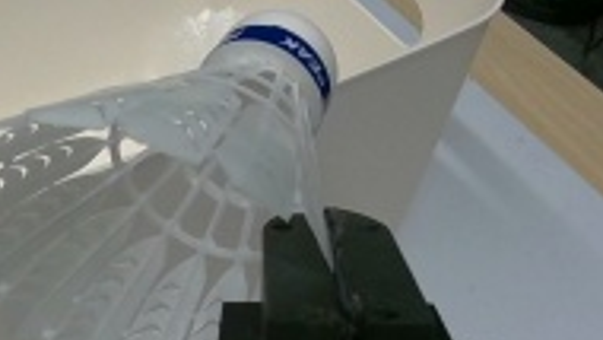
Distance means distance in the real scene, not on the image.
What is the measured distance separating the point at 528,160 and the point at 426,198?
0.074m

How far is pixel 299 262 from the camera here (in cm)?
9.4

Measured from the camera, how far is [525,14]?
64.76 inches

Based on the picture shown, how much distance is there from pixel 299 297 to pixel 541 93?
0.438m

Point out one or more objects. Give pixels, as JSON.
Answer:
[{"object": "white plastic shuttlecock", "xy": [163, 185]}]

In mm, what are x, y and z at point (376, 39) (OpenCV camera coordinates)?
(35, -61, 338)

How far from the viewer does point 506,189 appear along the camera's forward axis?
15.50 inches

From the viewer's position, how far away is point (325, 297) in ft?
0.280

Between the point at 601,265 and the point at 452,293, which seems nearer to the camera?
the point at 452,293

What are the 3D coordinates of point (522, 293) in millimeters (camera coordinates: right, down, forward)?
(110, 62, 347)

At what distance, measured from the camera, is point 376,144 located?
26.0 centimetres

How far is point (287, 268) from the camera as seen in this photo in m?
0.091

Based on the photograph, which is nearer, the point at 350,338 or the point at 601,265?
the point at 350,338

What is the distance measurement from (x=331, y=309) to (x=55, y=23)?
311mm

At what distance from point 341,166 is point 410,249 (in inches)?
4.56

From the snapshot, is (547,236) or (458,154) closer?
(547,236)

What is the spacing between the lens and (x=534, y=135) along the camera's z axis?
1.494 feet

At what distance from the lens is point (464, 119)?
42.9 centimetres
